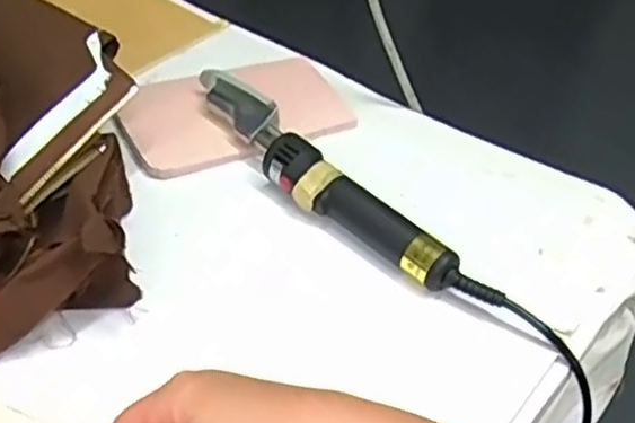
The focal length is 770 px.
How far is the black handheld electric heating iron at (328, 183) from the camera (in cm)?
55.4
